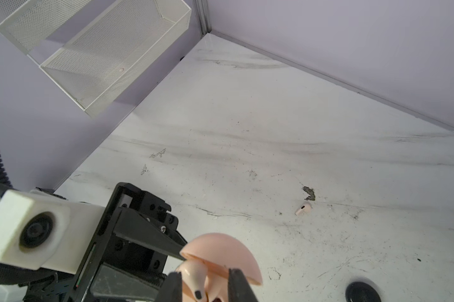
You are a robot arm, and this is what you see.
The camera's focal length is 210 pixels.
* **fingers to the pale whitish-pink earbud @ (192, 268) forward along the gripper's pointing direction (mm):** 17
